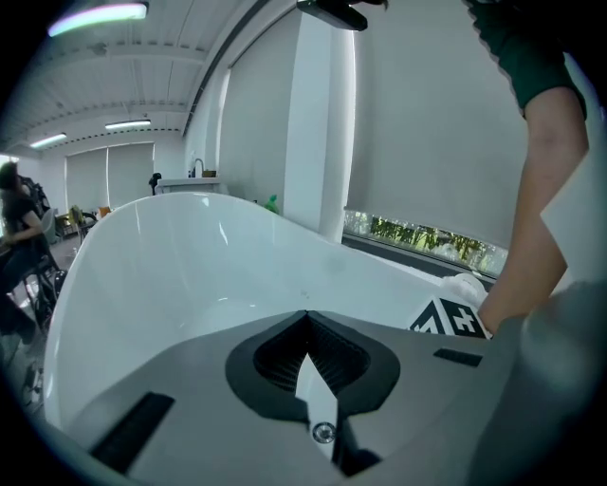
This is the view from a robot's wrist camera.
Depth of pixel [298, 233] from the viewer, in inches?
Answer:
about 18.4in
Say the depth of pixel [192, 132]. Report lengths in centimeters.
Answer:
about 191.3cm
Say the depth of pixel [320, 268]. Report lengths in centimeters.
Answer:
about 42.1cm
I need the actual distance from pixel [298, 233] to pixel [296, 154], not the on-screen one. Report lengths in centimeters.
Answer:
about 30.6cm
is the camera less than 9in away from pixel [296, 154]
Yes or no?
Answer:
no
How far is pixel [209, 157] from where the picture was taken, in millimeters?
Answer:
about 1389mm
